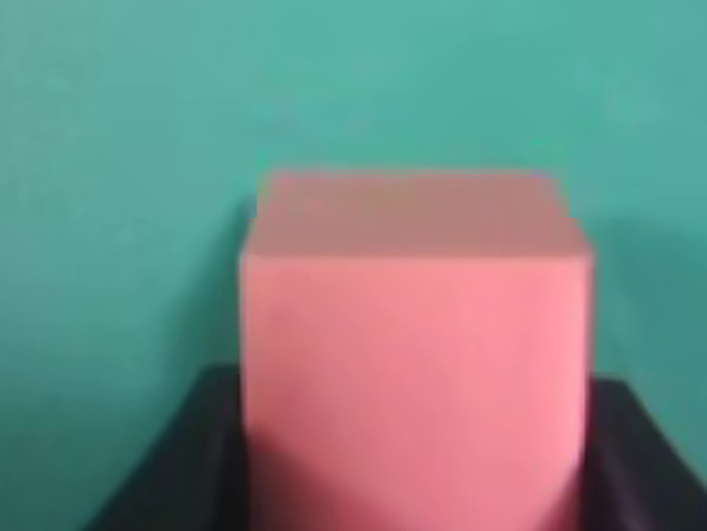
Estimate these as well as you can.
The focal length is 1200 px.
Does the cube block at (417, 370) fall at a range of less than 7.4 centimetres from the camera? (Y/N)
N.
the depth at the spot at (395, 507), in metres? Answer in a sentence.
Looking through the camera, the spot at (395, 507) is about 0.114 metres away.
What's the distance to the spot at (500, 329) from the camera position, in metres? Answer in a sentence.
Looking through the camera, the spot at (500, 329) is about 0.112 metres away.
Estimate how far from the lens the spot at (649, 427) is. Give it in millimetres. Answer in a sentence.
The distance between the lens and the spot at (649, 427) is 107 millimetres.
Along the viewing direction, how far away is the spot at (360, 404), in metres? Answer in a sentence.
From the viewpoint of this photo, the spot at (360, 404) is 0.113 metres away.
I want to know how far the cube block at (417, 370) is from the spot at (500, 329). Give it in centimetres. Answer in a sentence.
The actual distance between the cube block at (417, 370) and the spot at (500, 329) is close to 0.9 centimetres.
